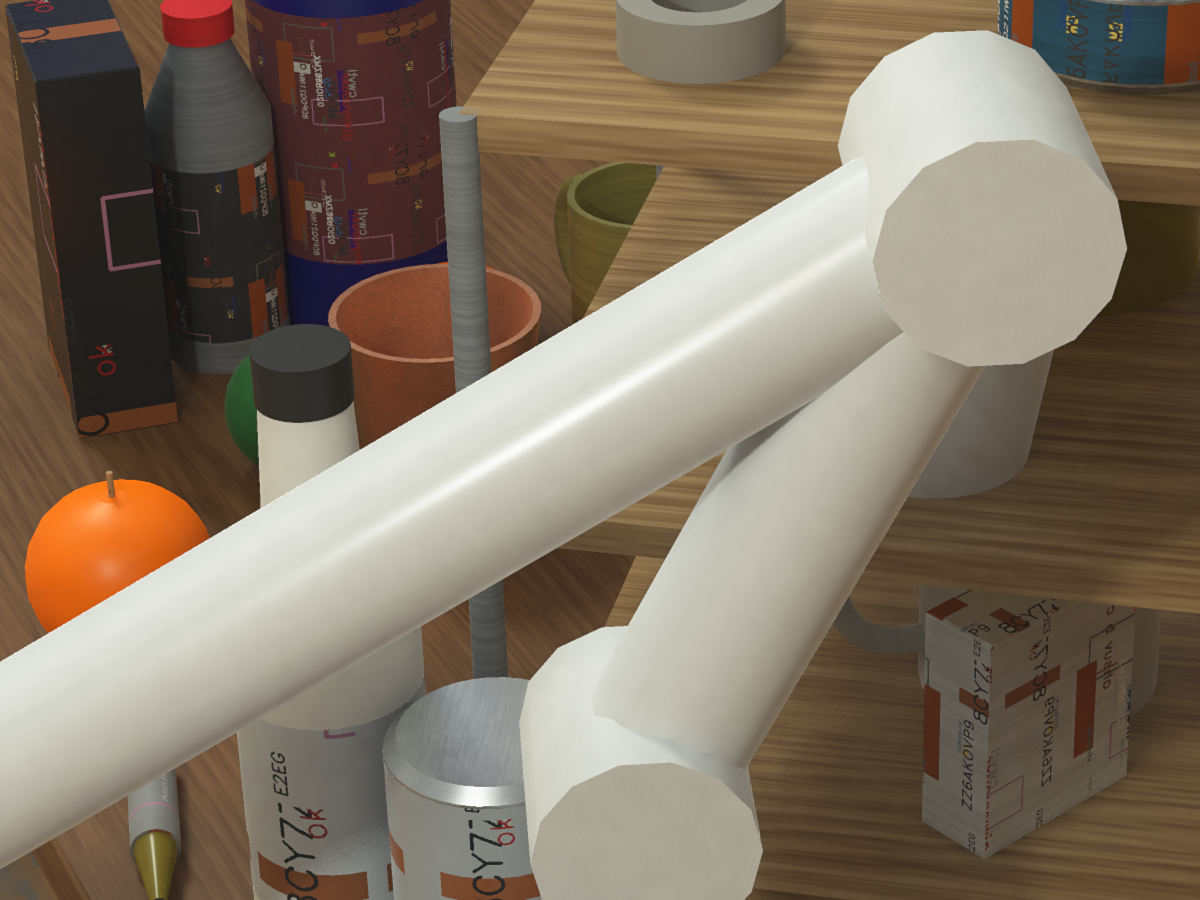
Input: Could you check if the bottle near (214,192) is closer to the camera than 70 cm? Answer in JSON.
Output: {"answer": false}
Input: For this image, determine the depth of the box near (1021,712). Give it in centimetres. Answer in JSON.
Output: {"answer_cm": 112.6}
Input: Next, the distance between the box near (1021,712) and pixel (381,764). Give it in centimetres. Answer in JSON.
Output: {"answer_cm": 21.9}
